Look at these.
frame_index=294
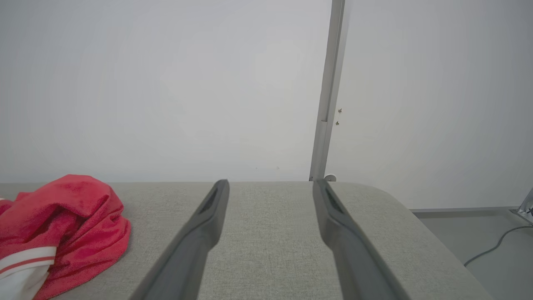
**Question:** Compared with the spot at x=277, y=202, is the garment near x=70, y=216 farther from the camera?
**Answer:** No.

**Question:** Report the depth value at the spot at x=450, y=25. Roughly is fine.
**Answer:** 55 centimetres, roughly.

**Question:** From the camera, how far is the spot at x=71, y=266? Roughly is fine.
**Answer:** I'd say 21 centimetres.

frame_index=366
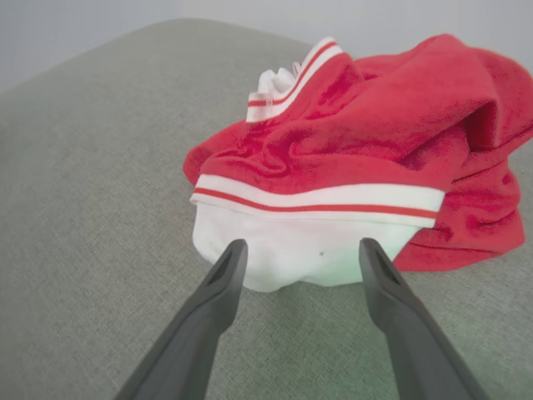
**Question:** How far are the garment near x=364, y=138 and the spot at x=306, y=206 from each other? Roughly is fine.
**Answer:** Around 4 centimetres, point to point.

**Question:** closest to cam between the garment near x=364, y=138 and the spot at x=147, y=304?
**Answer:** The garment near x=364, y=138, it seems.

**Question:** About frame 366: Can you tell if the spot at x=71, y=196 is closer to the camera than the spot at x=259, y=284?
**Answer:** No.

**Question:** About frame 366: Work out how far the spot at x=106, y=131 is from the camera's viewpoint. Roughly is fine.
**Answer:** The spot at x=106, y=131 sits about 29 centimetres away.

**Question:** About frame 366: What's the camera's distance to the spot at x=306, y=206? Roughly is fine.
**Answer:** About 14 centimetres.

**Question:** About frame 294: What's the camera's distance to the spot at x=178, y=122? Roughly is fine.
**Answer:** Close to 54 centimetres.

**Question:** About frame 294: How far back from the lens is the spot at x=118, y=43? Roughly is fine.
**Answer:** 46 centimetres from the camera.

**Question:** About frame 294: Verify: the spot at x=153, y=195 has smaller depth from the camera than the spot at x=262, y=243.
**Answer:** No.

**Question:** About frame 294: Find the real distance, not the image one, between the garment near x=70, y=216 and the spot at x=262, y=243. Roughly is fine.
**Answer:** Close to 23 centimetres.

